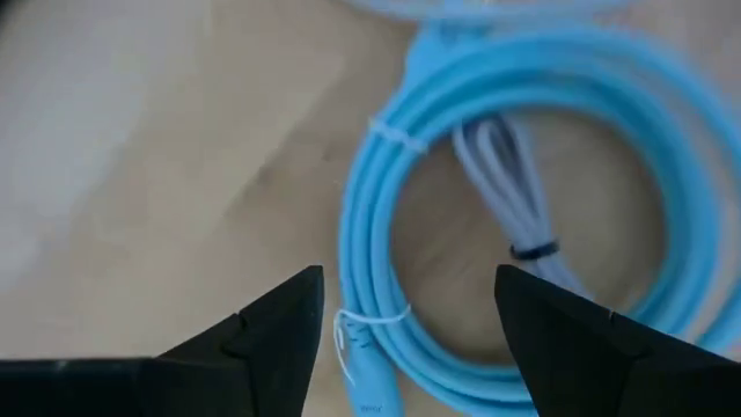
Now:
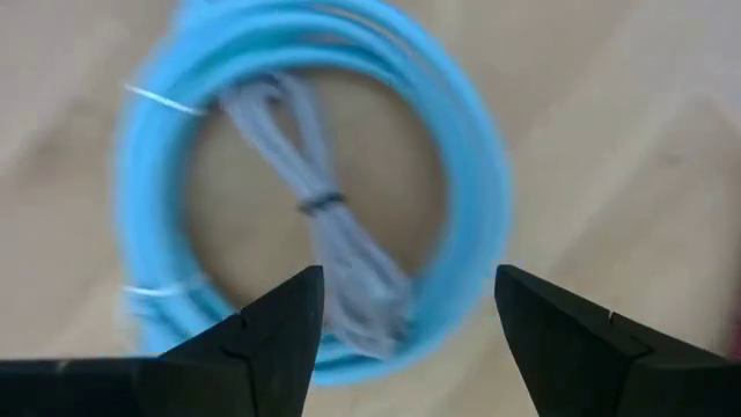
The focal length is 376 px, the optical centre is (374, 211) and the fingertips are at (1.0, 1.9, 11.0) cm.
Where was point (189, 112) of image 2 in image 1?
[418, 152]
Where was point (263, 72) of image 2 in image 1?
[491, 114]
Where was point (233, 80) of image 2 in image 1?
[465, 121]
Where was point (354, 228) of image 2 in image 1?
[569, 277]
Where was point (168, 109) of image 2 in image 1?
[402, 148]
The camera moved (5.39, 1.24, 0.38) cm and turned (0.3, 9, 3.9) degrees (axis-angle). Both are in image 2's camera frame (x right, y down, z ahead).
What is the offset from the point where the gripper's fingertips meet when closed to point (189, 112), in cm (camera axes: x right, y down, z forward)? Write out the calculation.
In image 1: (418, 152)
Lens distortion: small
With the camera's turn undone = (418, 152) rotated by (-0.3, -9, -3.9) degrees = (355, 153)
Shift in x = 355 - 189 = 166 px
Pixels from centre = 355 - 374 = -19 px
Depth = (focal length * move right - pixels from centre * move ahead) / shift = (376 * 5.39 - (-19) * 0.38) / 166 = (2026.64 - (-7.22)) / 166 = 2033.86 / 166 = 12.3 cm
Right of the camera = (x - centre x) * depth / focal length = (189 - 374) * 12.3 / 376 = -6.1 cm
Down from the camera = (y - centre y) * depth / focal length = (112 - 211) * 12.3 / 376 = -3.2 cm
From the fingertips = (right, down, depth) - fingertips = (-6.1, -3.2, 12.3) - (1.0, 1.9, 11.0) = (-7.1, -5.1, 1.3) cm
Between the fingers? no
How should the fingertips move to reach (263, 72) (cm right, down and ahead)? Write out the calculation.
In image 1: (491, 114)
Lens distortion: small
With the camera's turn undone = (491, 114) rotated by (-0.3, -9, -3.9) degrees = (422, 114)
Shift in x = 422 - 263 = 159 px
Pixels from centre = 422 - 374 = 48 px
Depth = (focal length * move right - pixels from centre * move ahead) / shift = (376 * 5.39 - 48 * 0.38) / 159 = (2026.64 - 18.24) / 159 = 2008.4 / 159 = 12.6 cm
Right of the camera = (x - centre x) * depth / focal length = (263 - 374) * 12.6 / 376 = -3.7 cm
Down from the camera = (y - centre y) * depth / focal length = (72 - 211) * 12.6 / 376 = -4.7 cm
From the fingertips = (right, down, depth) - fingertips = (-3.7, -4.7, 12.6) - (1.0, 1.9, 11.0) = (-4.7, -6.6, 1.6) cm
Between the fingers? no
